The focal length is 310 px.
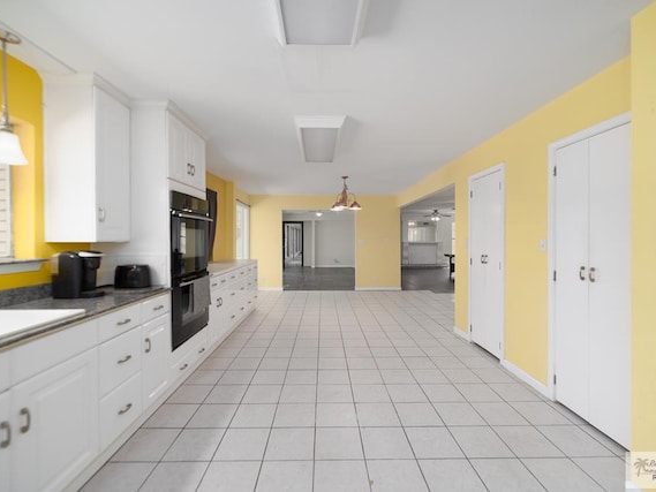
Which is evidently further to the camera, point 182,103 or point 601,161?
point 182,103

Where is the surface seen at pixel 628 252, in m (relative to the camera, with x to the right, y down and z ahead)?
(1.89, 0.04, 1.83)

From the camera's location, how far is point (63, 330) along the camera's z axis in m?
1.55

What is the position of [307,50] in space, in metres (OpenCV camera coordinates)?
(-0.12, -1.18, 1.85)

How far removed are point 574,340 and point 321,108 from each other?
2.77 meters

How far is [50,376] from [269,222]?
6.70 m

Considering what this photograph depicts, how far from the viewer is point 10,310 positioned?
1.80m

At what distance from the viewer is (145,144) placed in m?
2.71

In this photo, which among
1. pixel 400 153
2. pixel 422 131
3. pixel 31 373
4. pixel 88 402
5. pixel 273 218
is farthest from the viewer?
pixel 273 218

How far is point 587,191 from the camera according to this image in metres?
2.12

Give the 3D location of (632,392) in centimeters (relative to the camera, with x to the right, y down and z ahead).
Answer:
(162, 78, 155)

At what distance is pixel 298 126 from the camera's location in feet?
9.73

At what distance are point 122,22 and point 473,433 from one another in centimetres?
327

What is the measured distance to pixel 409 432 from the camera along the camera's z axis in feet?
6.85

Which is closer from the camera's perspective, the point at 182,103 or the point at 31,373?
the point at 31,373

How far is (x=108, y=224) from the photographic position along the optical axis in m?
2.43

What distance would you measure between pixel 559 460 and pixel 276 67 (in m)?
3.07

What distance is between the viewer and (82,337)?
1.66 m

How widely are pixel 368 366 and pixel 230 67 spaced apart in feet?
9.56

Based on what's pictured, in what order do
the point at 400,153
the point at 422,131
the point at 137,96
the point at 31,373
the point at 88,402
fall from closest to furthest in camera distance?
the point at 31,373, the point at 88,402, the point at 137,96, the point at 422,131, the point at 400,153

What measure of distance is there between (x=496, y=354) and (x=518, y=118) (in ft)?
8.03

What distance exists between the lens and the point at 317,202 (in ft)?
26.2
